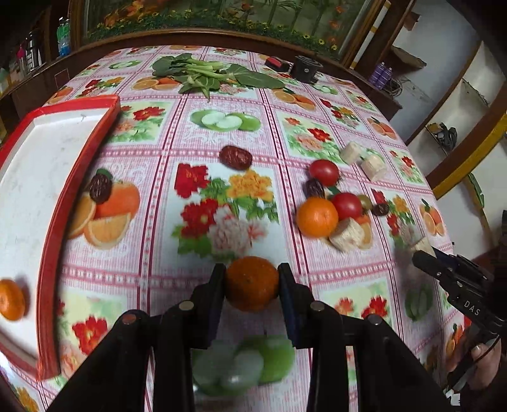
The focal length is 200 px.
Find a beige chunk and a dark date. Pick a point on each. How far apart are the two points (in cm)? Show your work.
Beige chunk: pixel (347, 236), depth ~ 14.8 cm
Dark date: pixel (234, 157), depth ~ 16.7 cm
Difference across the image ~ 11.8 cm
Depth difference = 16.7 - 14.8 = 1.9 cm
Straight-line distance = sqrt(difference across the image**2 + depth difference**2) = sqrt(11.8**2 + 1.9**2) = 12.0 cm
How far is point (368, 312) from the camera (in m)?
0.15
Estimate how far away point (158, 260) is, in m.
0.13
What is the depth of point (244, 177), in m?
0.18
